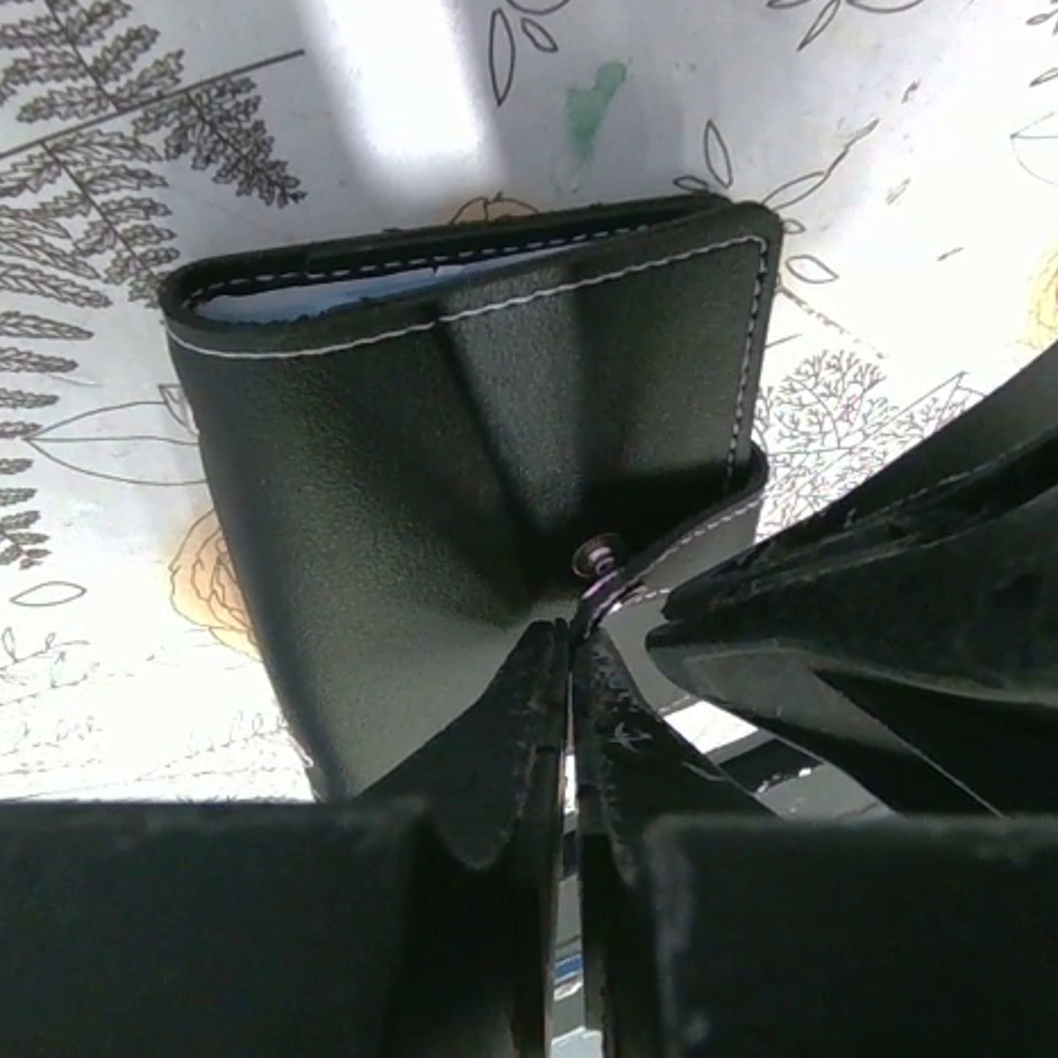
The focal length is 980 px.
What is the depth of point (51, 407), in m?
0.12
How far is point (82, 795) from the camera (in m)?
0.17
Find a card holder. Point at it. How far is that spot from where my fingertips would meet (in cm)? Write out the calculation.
Where the fingertips would meet: at (564, 647), depth ~ 14.9 cm
Card holder: at (471, 387), depth ~ 11.6 cm
Ahead = object depth - fingertip depth = 11.6 - 14.9 = -3.3 cm
Right of the fingertips ~ -1.1 cm
Down from the fingertips ~ -3.5 cm
Total distance = sqrt(ahead**2 + right**2 + down**2) = sqrt((-3.3)**2 + (-1.1)**2 + (-3.5)**2) = 4.9 cm
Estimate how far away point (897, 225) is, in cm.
14.8
